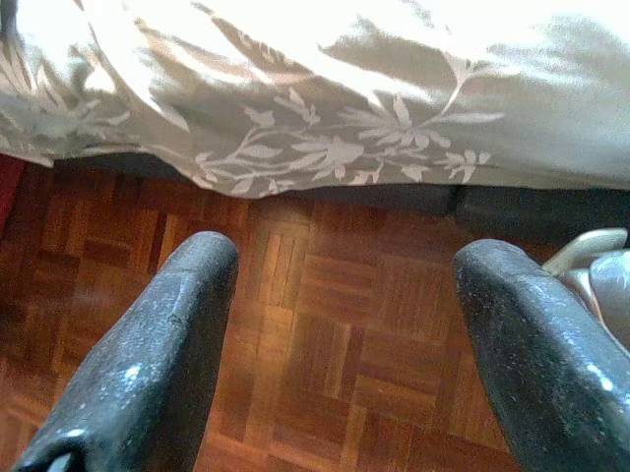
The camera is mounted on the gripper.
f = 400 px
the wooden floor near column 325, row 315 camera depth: 70.5 centimetres
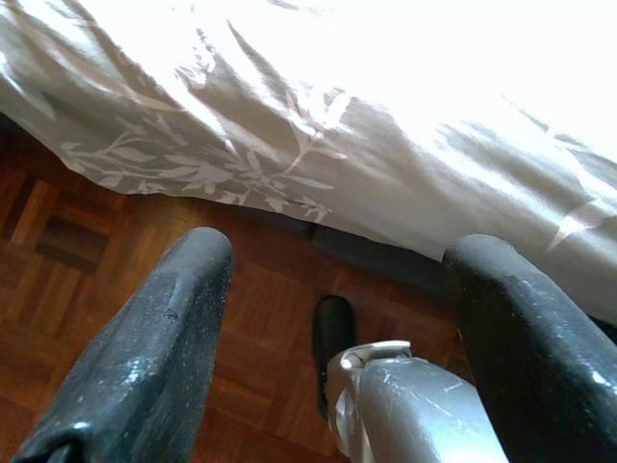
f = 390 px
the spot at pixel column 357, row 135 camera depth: 26.7 centimetres
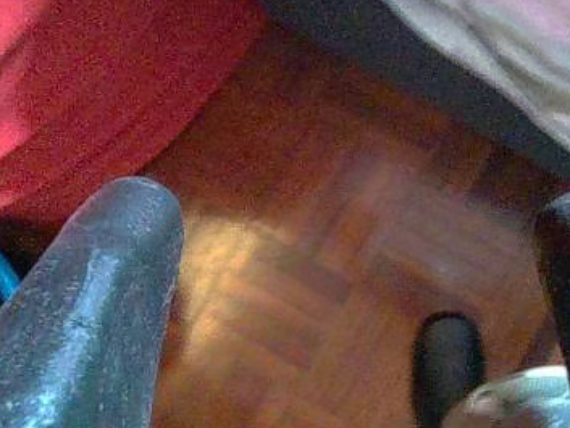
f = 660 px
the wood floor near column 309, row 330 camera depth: 66.1 centimetres
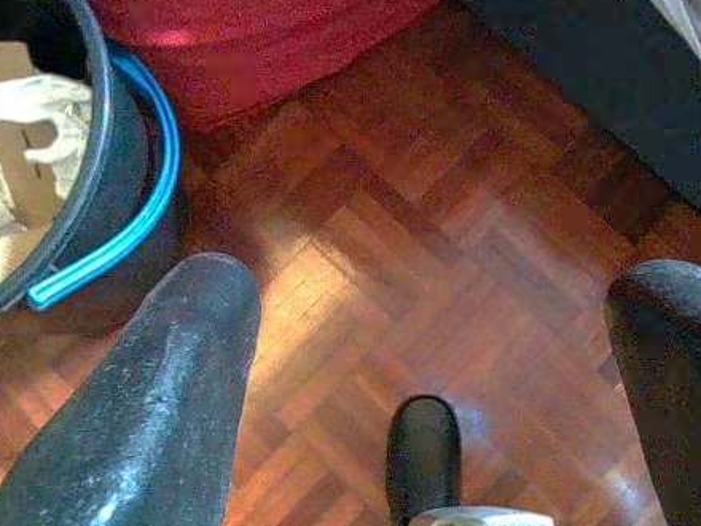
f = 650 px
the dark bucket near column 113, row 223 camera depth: 42.4 centimetres
